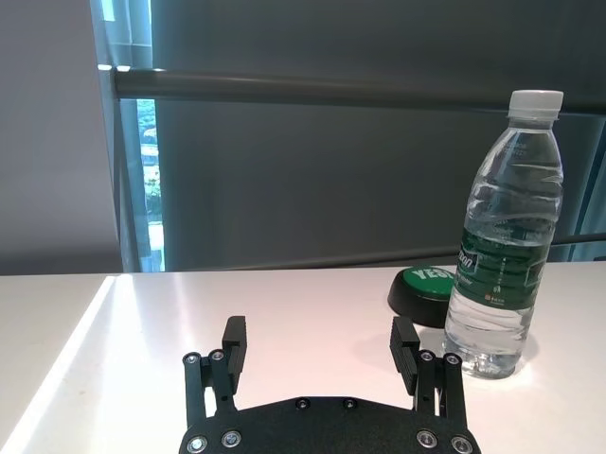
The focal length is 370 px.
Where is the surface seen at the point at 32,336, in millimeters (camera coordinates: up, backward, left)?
(-97, -324, 236)

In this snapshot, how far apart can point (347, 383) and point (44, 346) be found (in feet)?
0.840

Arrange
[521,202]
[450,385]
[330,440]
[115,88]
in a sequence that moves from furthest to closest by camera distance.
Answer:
[115,88] → [521,202] → [450,385] → [330,440]

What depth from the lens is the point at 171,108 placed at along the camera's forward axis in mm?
794

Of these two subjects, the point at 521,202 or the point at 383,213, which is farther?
the point at 383,213

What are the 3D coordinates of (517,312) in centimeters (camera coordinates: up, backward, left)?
(-6.5, -27.5, -16.3)

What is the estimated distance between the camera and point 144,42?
744 mm

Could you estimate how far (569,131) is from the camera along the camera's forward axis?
42.70 inches

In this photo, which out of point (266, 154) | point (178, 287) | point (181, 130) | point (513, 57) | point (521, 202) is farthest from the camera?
point (513, 57)

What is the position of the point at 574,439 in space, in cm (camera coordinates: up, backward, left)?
(-14.3, -24.8, -18.5)

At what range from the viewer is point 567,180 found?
3.763 ft

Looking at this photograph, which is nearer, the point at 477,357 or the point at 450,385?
the point at 450,385

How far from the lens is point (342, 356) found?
318 mm

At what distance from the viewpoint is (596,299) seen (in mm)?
433

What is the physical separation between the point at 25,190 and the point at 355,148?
2.263ft

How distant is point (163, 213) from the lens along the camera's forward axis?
2.847 feet

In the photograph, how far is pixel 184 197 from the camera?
2.836 feet

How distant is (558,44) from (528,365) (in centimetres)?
101.0

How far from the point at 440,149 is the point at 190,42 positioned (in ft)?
2.169

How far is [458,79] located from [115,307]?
3.063ft

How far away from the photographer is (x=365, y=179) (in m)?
0.957

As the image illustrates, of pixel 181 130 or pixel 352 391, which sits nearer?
pixel 352 391

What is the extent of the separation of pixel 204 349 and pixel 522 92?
1.025ft
